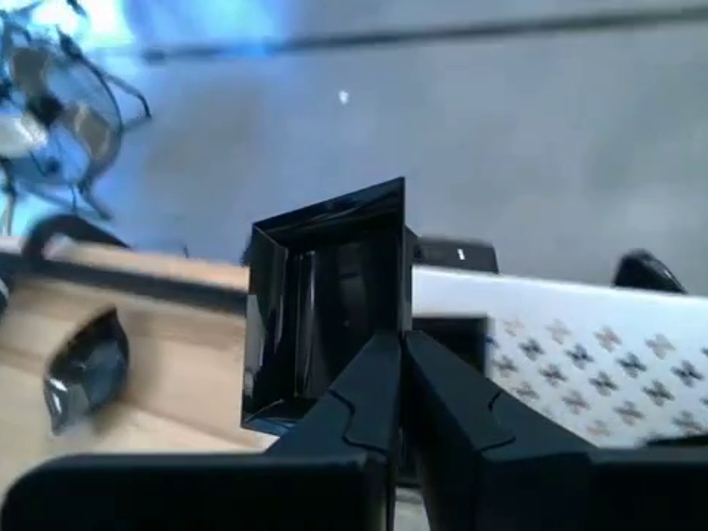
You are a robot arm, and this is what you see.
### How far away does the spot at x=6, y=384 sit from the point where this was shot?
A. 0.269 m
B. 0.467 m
B

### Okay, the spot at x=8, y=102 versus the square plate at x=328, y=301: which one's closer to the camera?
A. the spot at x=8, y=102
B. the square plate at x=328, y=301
B

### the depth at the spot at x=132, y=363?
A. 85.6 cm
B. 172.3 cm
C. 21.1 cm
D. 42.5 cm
D

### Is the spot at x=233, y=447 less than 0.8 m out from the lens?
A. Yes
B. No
A

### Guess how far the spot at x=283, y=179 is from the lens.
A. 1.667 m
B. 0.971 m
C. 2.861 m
A

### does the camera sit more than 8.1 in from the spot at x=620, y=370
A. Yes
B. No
B

